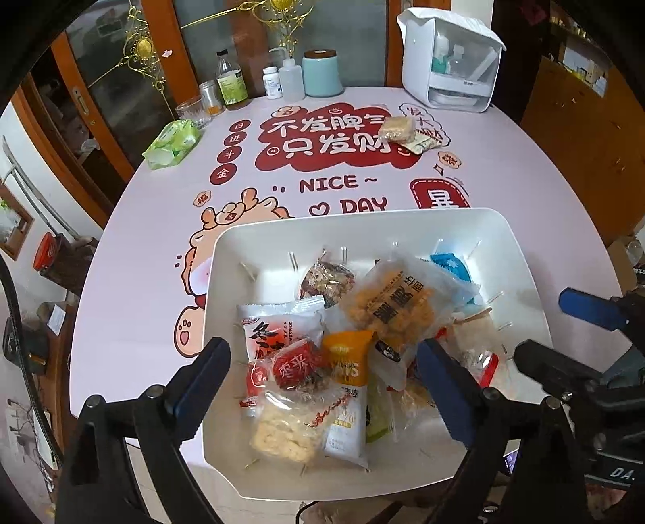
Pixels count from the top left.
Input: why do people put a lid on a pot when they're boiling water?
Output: the lid keeps the heat in so the water boils faster.
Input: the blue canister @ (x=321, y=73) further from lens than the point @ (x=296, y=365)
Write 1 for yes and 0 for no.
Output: 1
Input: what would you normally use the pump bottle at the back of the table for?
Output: dispensing liquid like soap or lotion
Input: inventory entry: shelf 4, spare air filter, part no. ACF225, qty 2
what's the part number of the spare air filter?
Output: the part number is ACF225.
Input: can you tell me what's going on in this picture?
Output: two dark gripper arms reach in from the sides of a round pink table, where a white bin holds a pile of packaged snacks and some bottles and containers stand at the back.
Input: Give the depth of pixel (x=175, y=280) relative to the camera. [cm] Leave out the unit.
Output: 30.9
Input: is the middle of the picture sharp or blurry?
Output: fairly sharp
